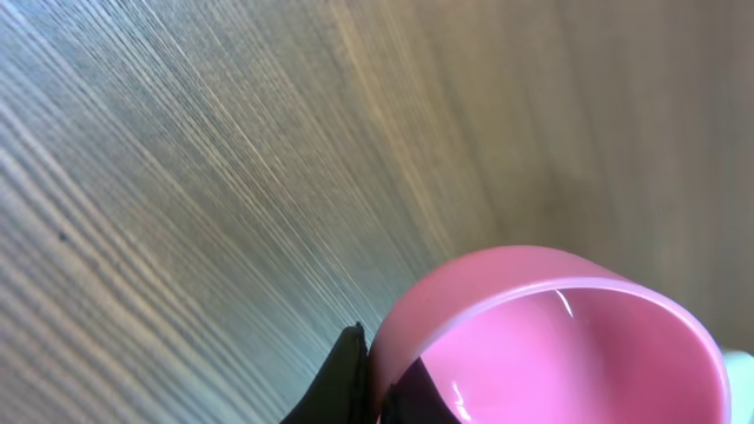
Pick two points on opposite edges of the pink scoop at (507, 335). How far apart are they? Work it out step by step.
Real size ≈ 6.5 cm
Edges: (376, 335), (708, 335)
Size in pixels = 708 - 376 = 332 px
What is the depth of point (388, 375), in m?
0.07
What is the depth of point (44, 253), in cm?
15.0
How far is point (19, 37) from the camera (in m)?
0.13
